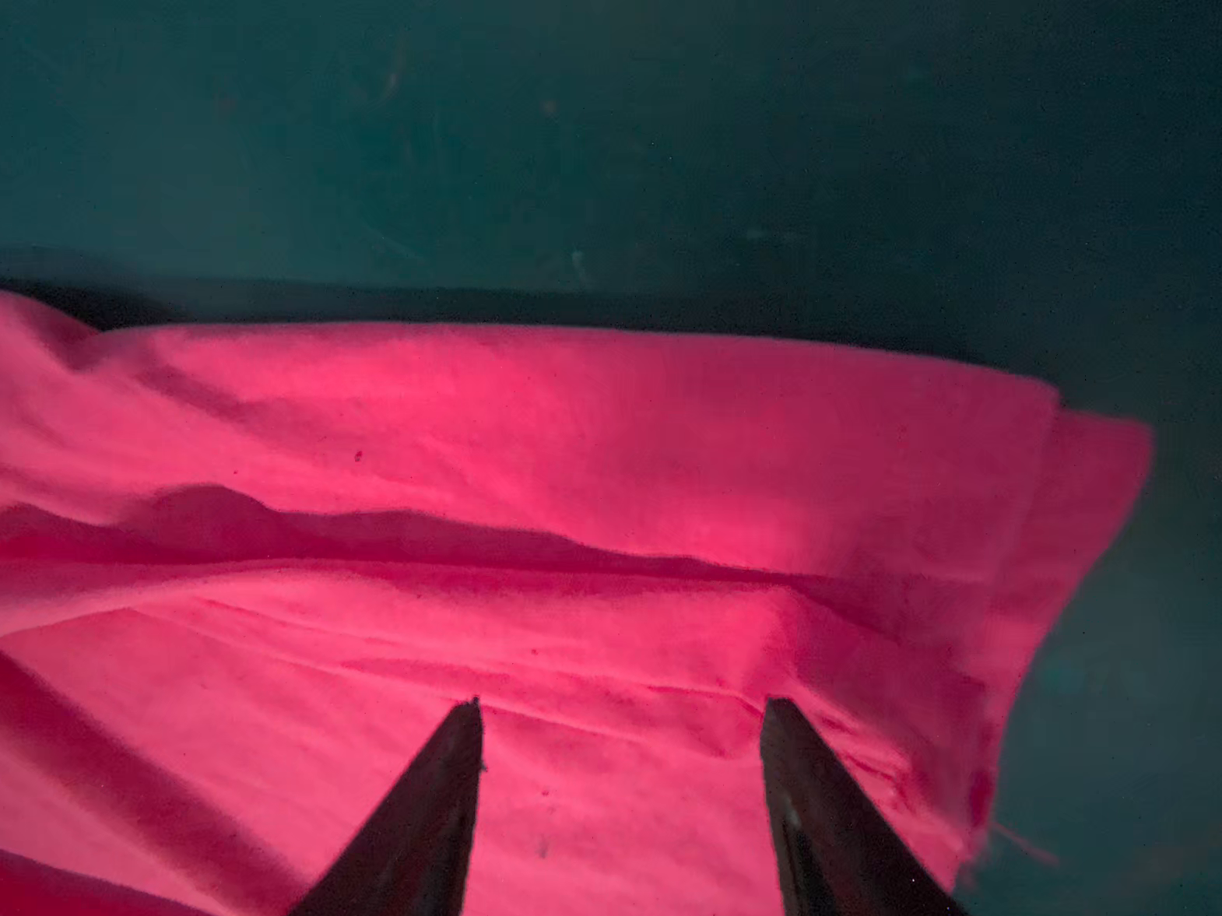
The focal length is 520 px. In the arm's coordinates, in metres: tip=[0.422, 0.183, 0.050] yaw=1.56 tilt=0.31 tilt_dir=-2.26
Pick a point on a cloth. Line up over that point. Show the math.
Cloth: at (218, 546)
Spot straight below the gripper: (630, 651)
Error right in the picture ≈ -0.109 m
Error up in the picture ≈ 0.014 m
Picture right, in the arm's axes = (cos(yaw), sin(yaw)) = (cos(1.56), sin(1.56)) = (0.011, 1.000)
Picture up, in the arm's axes = (-sin(yaw), cos(yaw)) = (-1.000, 0.011)
Move = error right × picture right + error up × picture up = -0.109 × (0.011, 1.000) + 0.014 × (-1.000, 0.011) = (-0.015, -0.109) m
New position = tip + move = (0.422, 0.183) + (-0.015, -0.109) = (0.407, 0.074) m
Length of the move = √((-0.015)² + (-0.109)²) = 0.110 m
Lined up already (within 0.02 m)? 0.110 ≥ 0.02, so no
